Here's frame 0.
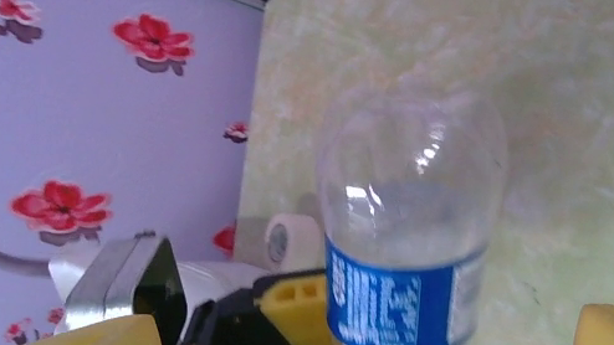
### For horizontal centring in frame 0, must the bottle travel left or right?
Left

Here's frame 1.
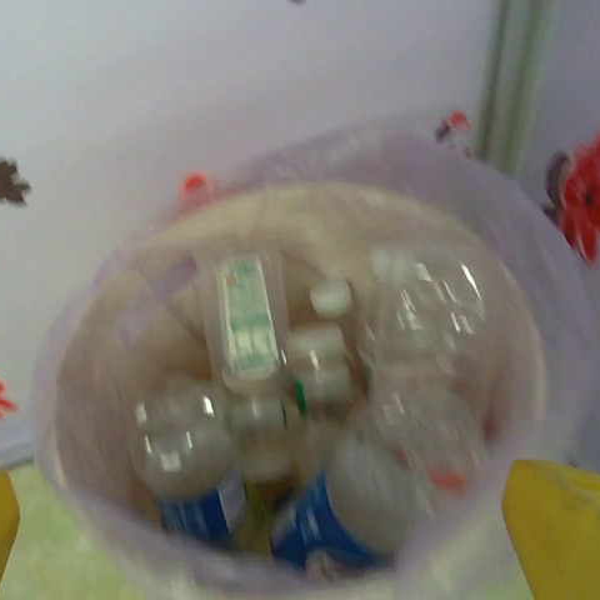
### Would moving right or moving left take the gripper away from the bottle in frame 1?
Right

